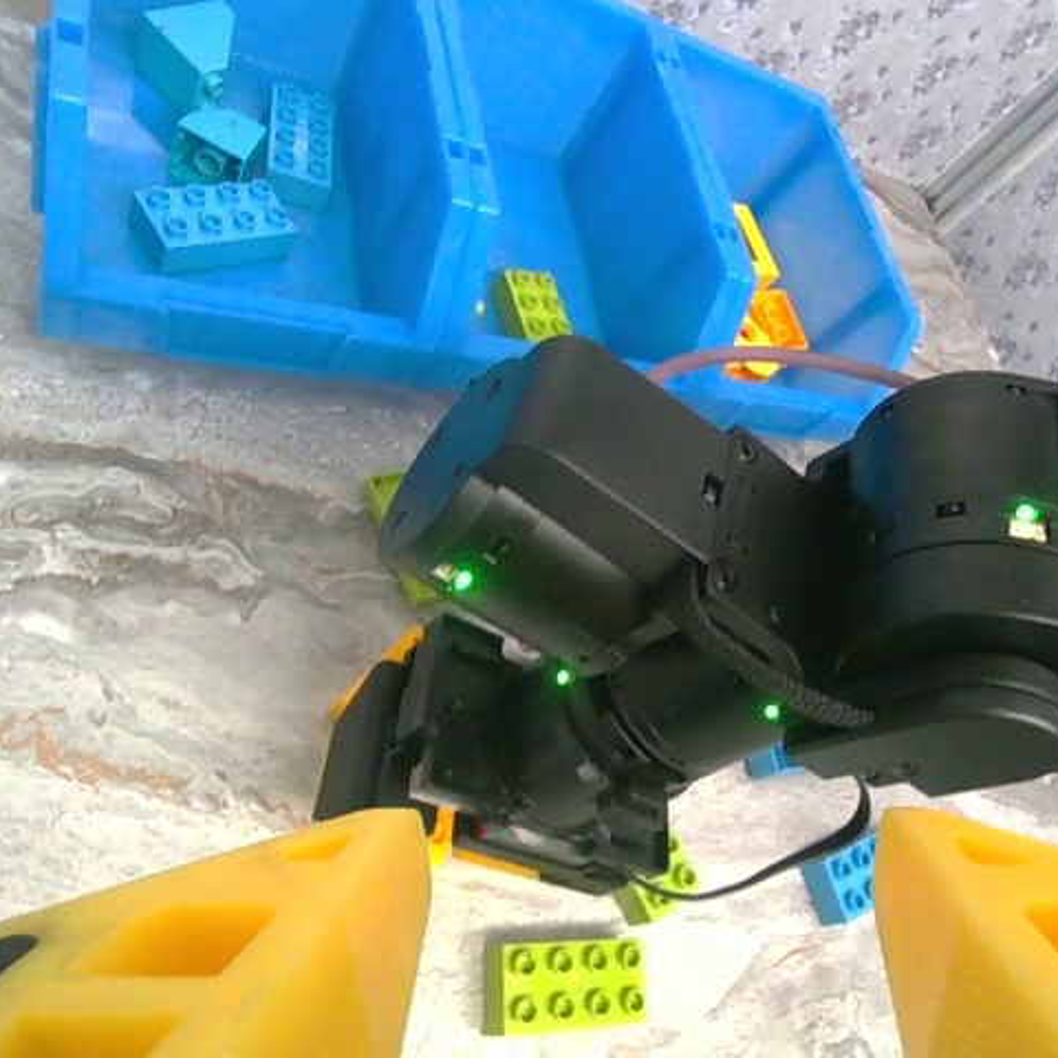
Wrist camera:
Once the picture is given a quarter turn to the right, is the lime green plastic brick at <556, 986> positioned higher or lower than the small blue rectangular brick at <223, 225>?
Answer:
lower
Of the two upright gridlines in a rule-of-thirds overlay, which one, right or left, is closer to the small blue rectangular brick at <223, 225>?
Answer:
left
If y coordinates were measured upward from the bottom edge of the photo, which of the small blue rectangular brick at <223, 225> or the lime green plastic brick at <556, 986> would have the smaller y?
Answer:
the lime green plastic brick
